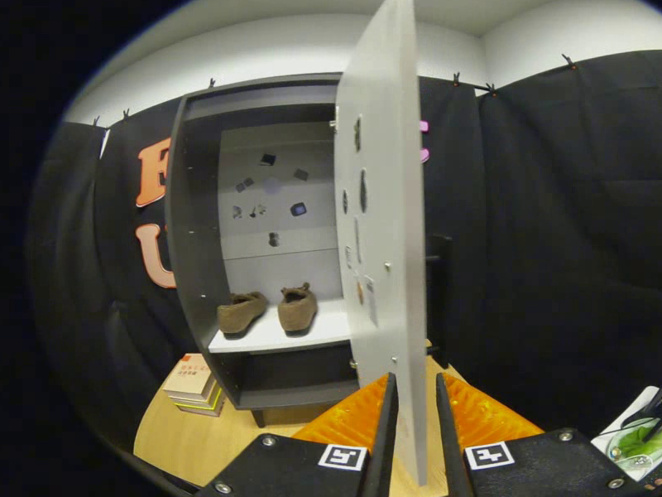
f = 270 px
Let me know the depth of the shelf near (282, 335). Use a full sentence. From the lens, the shelf near (282, 335) is about 54.5 cm away.
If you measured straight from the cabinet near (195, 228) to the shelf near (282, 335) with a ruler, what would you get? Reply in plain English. Straight-line distance, the cabinet near (195, 228) to the shelf near (282, 335): 34.0 cm.
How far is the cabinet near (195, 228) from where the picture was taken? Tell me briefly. The cabinet near (195, 228) sits 58.3 cm from the camera.
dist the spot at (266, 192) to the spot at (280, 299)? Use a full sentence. A string stretched from the spot at (266, 192) to the spot at (280, 299) would measure 35.5 cm.
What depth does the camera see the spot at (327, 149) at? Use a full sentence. The spot at (327, 149) appears at a camera distance of 77.0 cm.
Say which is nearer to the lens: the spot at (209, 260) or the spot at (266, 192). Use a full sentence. Weighing the spot at (209, 260) against the spot at (266, 192) for camera distance, the nearer is the spot at (209, 260).
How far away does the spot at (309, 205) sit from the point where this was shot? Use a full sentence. The distance from the camera to the spot at (309, 205) is 78.3 cm.
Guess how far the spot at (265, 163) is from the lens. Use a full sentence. The camera is separated from the spot at (265, 163) by 75.8 cm.
